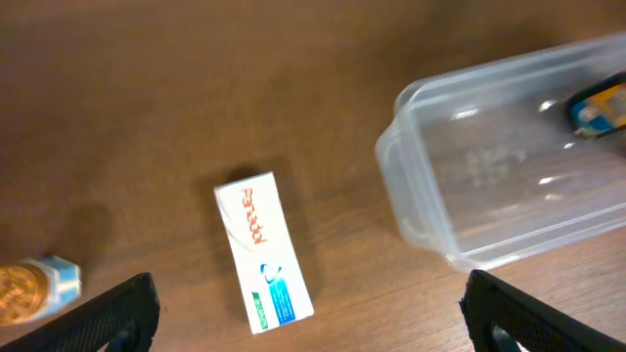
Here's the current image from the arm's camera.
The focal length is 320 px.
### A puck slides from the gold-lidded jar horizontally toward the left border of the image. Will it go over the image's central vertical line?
no

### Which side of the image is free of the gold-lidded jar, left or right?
right

